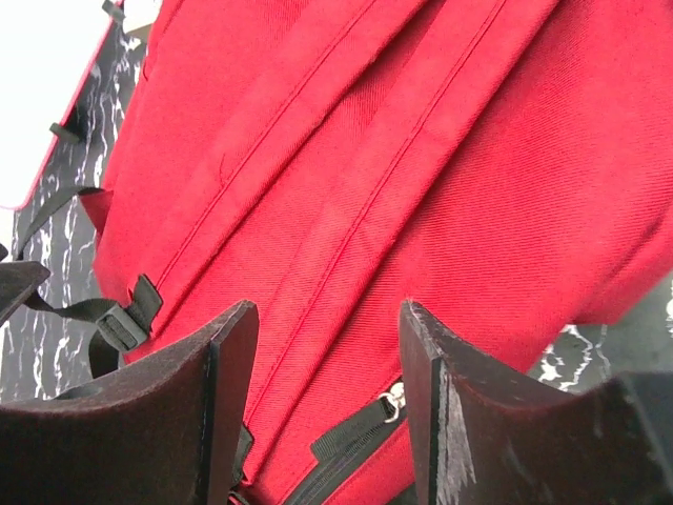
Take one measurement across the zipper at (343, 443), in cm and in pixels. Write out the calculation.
Physical size ≈ 2.3 cm
Edges: (330, 429), (363, 463)
Size in the image = √((363 - 330)² + (463 - 429)²) = 47 px
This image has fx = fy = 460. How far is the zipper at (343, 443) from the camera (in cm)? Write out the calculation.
Distance from the camera = focal length × physical size / size in the image = 460 × 2.3 / 47 = 22.5 cm
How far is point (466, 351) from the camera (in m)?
0.10
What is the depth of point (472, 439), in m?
0.06
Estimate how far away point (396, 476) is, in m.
0.23
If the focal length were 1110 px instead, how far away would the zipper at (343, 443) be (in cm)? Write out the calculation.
Distance from the camera = focal length × physical size / size in the image = 1110 × 2.3 / 47 = 54.3 cm
